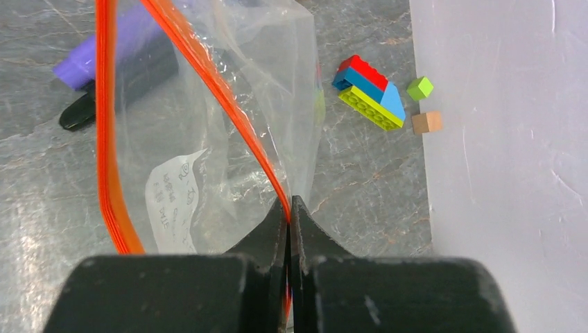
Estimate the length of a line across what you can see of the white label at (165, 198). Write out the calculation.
Physical size ≈ 5.6 cm
Opposite edges: (145, 197), (197, 202)
Apparent size = sqrt((197 - 145)^2 + (202 - 197)^2) = 52 px
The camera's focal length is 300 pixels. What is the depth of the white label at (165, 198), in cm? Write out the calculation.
Distance from the camera = focal length * physical size / apparent size = 300 * 5.6 / 52 = 32.3 cm
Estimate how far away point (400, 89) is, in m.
0.463
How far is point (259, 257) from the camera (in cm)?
7.6
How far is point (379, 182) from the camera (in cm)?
44.0
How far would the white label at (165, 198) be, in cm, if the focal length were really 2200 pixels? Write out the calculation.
Distance from the camera = focal length * physical size / apparent size = 2200 * 5.6 / 52 = 236.9 cm
